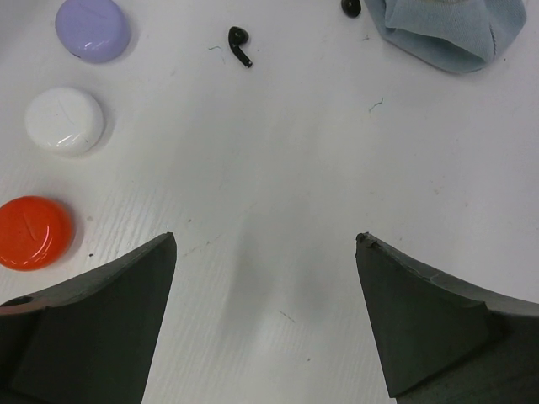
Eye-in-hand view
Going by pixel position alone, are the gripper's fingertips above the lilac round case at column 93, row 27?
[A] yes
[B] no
[B]
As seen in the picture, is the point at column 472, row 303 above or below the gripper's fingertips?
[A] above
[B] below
[B]
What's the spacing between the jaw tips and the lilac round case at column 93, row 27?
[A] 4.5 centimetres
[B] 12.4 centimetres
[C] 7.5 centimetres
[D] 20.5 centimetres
[D]
